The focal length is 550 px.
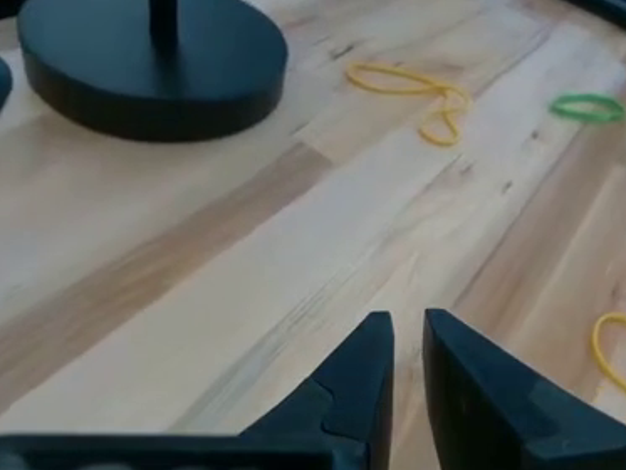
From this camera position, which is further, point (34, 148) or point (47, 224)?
point (34, 148)

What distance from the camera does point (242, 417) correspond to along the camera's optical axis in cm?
20.9

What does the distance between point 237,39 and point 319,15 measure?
0.134 m

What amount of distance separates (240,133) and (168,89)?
4.8 cm

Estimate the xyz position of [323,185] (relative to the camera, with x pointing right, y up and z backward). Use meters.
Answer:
(0.006, 0.028, -0.308)

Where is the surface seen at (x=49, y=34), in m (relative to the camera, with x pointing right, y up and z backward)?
(-0.143, 0.110, -0.311)

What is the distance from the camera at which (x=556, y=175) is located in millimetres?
360

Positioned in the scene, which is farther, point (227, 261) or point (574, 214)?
point (574, 214)

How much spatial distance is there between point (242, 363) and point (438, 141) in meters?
0.212

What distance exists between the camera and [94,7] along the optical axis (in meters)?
0.339

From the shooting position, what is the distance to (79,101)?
295 millimetres

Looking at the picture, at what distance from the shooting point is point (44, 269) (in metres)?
0.239

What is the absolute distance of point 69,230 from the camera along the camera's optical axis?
255 mm

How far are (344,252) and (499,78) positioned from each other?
25.9 centimetres

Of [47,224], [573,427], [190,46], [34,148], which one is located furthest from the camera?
[190,46]

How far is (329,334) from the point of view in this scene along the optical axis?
0.241 m

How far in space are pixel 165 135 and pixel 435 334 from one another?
9.66 inches

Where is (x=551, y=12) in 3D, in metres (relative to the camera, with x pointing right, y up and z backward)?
(0.265, 0.247, -0.581)

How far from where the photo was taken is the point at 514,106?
415mm

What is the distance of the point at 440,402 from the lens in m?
0.088

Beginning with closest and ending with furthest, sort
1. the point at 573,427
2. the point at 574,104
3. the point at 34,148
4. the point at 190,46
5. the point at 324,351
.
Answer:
the point at 573,427, the point at 324,351, the point at 34,148, the point at 190,46, the point at 574,104

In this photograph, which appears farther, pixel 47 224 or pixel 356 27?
pixel 356 27

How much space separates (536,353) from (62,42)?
0.296 metres
